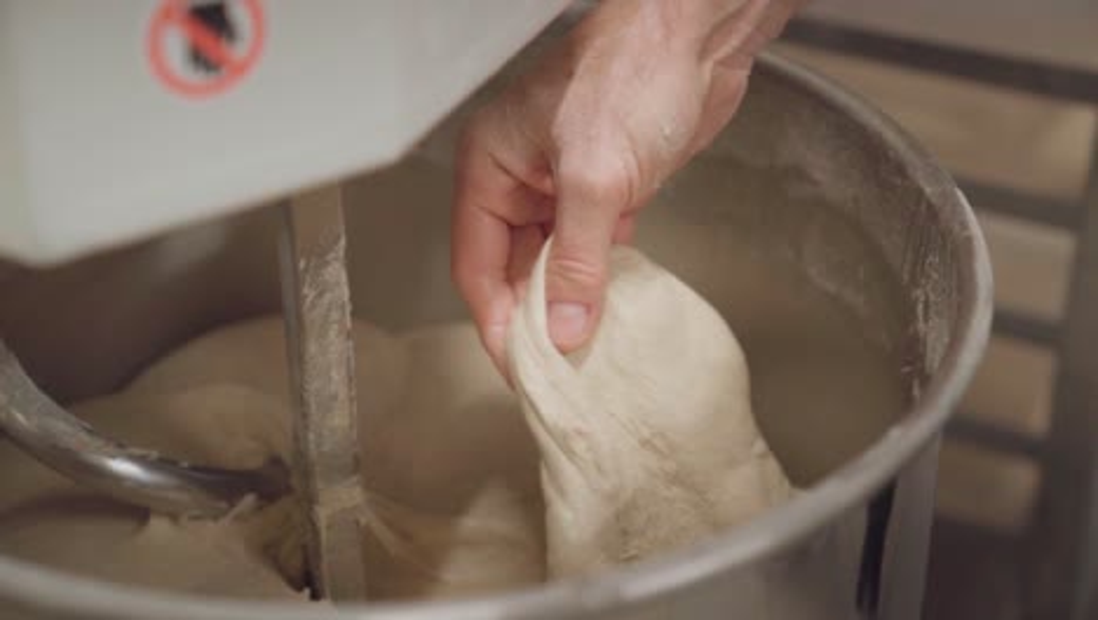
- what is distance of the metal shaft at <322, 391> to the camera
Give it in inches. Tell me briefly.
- It's roughly 38 inches from the lens.
